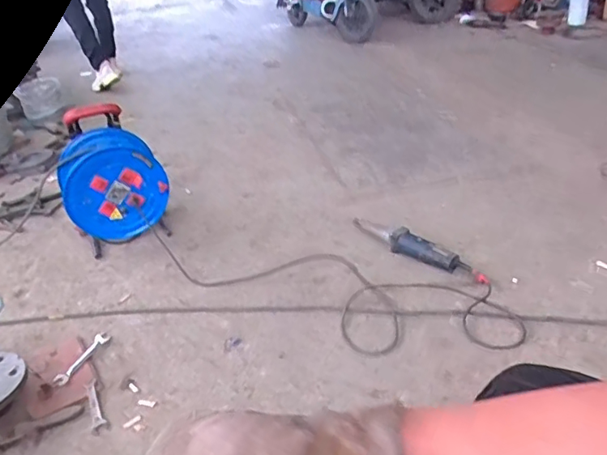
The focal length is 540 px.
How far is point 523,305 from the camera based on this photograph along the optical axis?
1.30 metres

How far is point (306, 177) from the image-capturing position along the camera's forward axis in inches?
77.94

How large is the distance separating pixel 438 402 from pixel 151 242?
3.363 ft

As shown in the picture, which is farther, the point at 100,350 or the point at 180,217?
the point at 180,217

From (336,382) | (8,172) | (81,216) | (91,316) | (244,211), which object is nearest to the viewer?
(336,382)

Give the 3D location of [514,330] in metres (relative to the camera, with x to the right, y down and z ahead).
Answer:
(0.476, 0.233, 1.215)

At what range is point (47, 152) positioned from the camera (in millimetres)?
2371

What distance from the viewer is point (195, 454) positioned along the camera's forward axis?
32.8 centimetres

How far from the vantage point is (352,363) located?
1.15m

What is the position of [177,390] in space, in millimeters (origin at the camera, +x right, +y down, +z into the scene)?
(-271, 352, 1160)

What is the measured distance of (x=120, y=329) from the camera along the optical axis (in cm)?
135.5

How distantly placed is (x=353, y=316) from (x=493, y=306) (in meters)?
0.34

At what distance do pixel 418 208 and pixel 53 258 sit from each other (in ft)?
3.79

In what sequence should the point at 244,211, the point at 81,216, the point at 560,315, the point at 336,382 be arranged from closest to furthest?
1. the point at 336,382
2. the point at 560,315
3. the point at 81,216
4. the point at 244,211

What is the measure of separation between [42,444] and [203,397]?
0.33 metres

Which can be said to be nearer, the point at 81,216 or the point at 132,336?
the point at 132,336

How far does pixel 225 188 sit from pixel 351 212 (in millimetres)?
531

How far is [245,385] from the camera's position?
1.14 metres

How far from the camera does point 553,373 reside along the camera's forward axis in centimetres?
43.7

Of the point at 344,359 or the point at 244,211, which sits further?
the point at 244,211

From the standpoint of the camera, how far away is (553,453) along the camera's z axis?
299 millimetres

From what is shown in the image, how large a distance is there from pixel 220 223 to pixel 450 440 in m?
1.53

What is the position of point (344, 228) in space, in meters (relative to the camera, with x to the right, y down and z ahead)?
(0.127, 0.004, 1.658)
